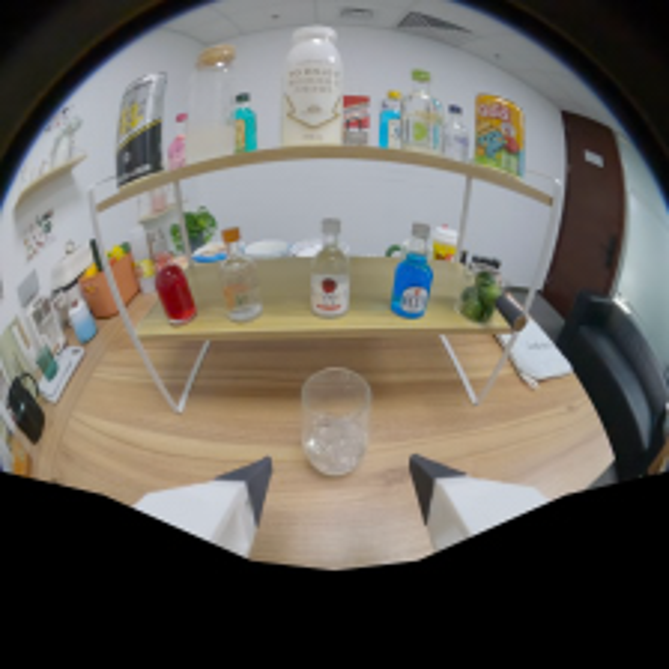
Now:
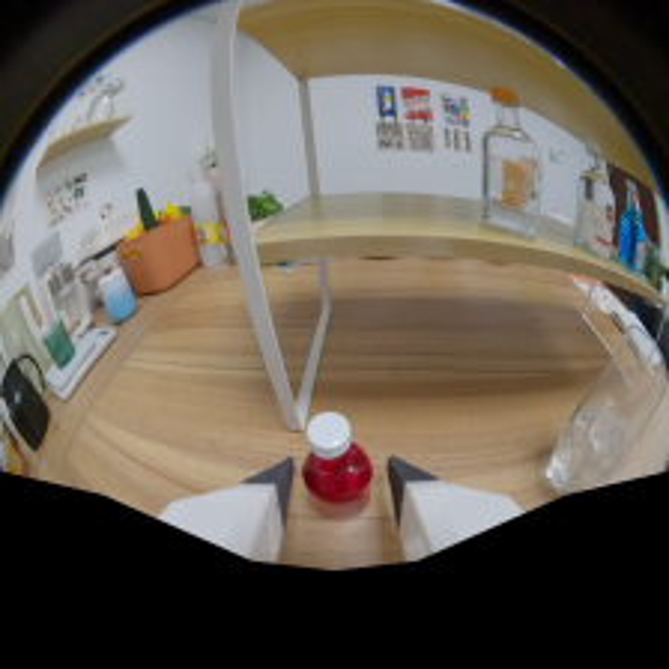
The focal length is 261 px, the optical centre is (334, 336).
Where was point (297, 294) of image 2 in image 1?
hidden
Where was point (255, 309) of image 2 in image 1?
[143, 358]
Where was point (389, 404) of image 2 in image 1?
[226, 400]
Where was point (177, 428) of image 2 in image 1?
[124, 413]
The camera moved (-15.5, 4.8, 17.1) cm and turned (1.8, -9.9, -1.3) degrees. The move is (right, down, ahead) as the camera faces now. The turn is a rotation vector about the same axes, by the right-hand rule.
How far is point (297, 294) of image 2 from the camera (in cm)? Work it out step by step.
In image 1: hidden, so can't triangulate
Estimated depth ≈ 41.6 cm
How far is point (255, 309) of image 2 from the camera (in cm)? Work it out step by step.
In image 1: (143, 358)
Lens distortion: too large to triangulate
Estimated depth ≈ 13.8 cm
